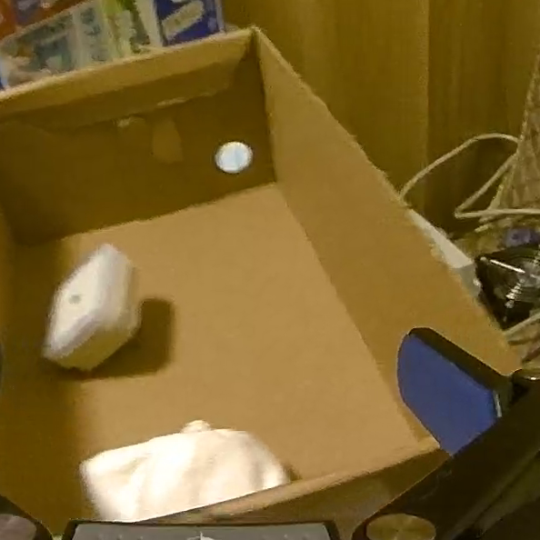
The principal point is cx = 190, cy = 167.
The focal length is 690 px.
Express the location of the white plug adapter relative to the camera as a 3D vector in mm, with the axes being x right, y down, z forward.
(-58, 74, 377)
